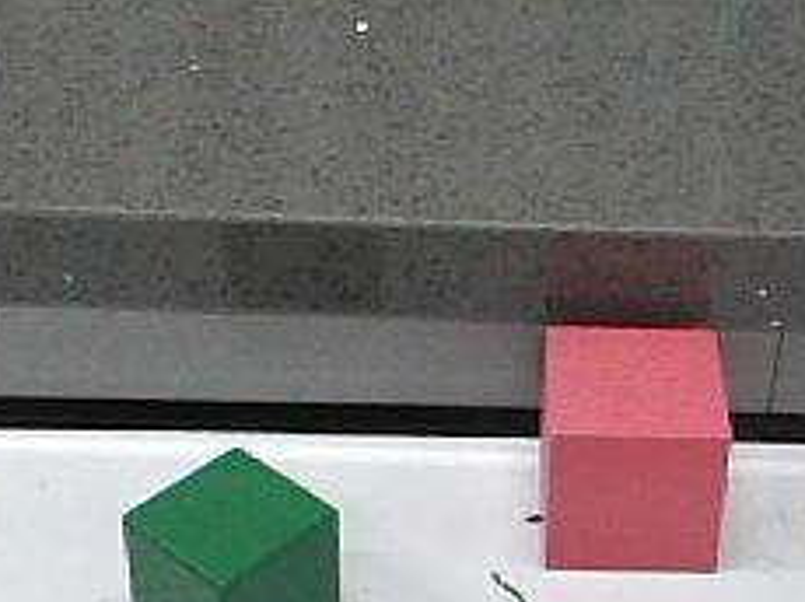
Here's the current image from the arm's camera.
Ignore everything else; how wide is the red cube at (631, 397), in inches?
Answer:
~2.3 in.
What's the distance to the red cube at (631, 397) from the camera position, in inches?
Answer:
~22.2 in.
